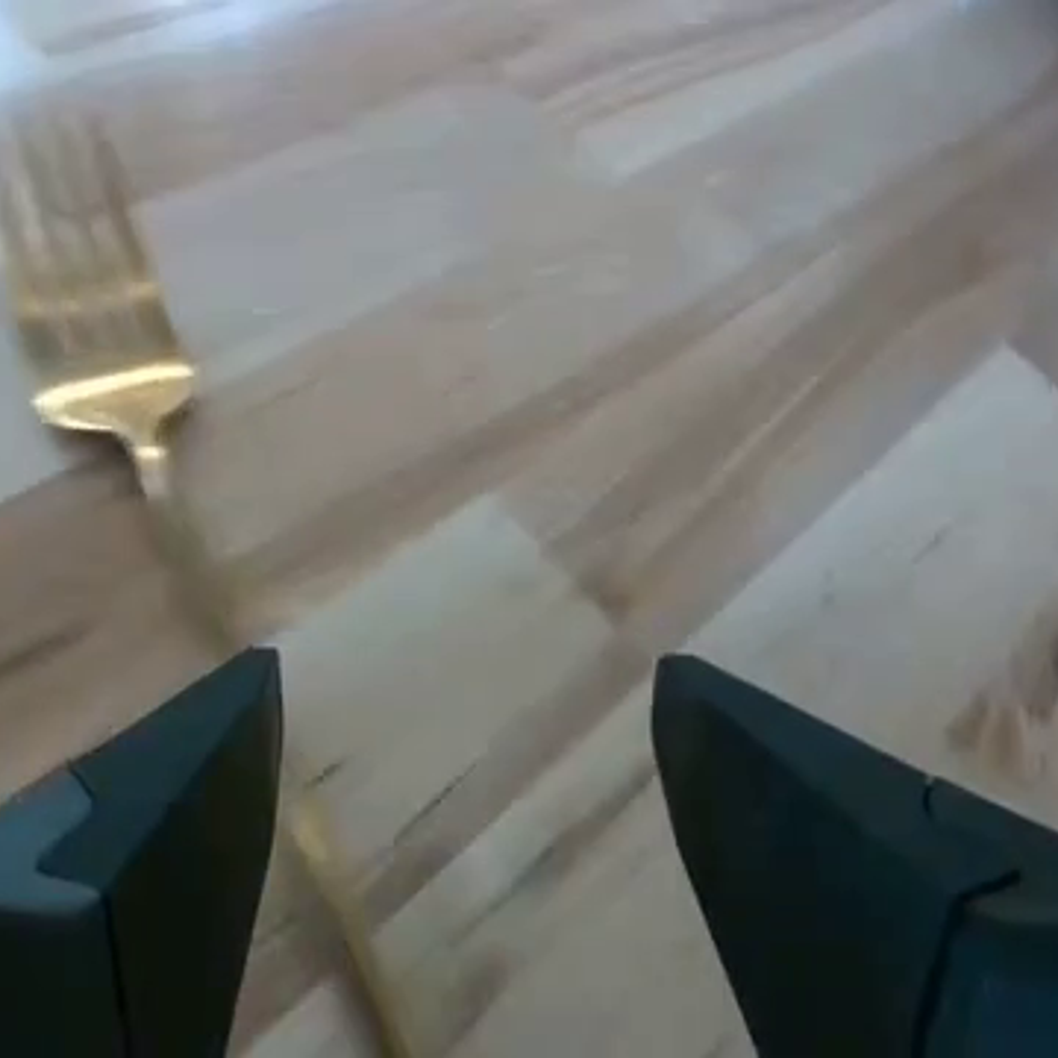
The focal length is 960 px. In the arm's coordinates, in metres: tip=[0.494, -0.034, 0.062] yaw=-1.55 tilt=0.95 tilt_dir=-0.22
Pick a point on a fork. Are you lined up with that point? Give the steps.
Fork: pixel (104, 348)
Going straight down, the gripper lands at: (365, 825)
Error right in the picture ≈ -0.054 m
Error up in the picture ≈ 0.084 m
Picture right, in the arm's axes = (cos(yaw), sin(yaw)) = (cos(-1.55), sin(-1.55)) = (0.021, -1.000)
Picture up, in the arm's axes = (-sin(yaw), cos(yaw)) = (1.000, 0.021)
Move = error right × picture right + error up × picture up = -0.054 × (0.021, -1.000) + 0.084 × (1.000, 0.021) = (0.083, 0.056) m
Goal = tip + move = (0.494, -0.034) + (0.083, 0.056) = (0.577, 0.022) m
Length of the move = √(0.083² + 0.056²) = 0.100 m
Lined up (within 0.02 m)? 0.100 ≥ 0.02, so no
